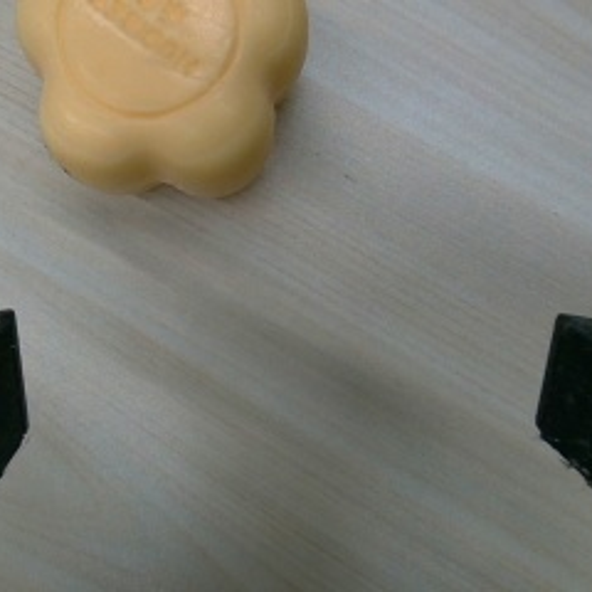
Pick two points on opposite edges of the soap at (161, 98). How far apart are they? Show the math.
Actual size ≈ 5.1 cm
Edge pixels: (40, 98), (282, 98)
Size in the image = 282 − 40 = 242 px
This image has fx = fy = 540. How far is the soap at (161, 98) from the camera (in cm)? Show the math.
Distance from the camera = focal length × actual size ÷ size in the image = 540 × 5.1 ÷ 242 = 11.4 cm
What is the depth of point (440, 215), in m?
0.137
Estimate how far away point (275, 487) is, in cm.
13.9
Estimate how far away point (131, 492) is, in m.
0.141
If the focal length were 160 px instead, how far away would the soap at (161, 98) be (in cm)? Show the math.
Distance from the camera = focal length × actual size ÷ size in the image = 160 × 5.1 ÷ 242 = 3.4 cm
